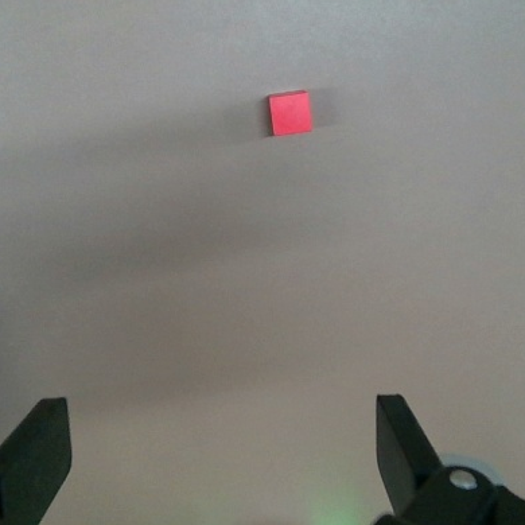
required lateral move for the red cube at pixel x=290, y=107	right
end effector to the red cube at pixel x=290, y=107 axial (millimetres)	324
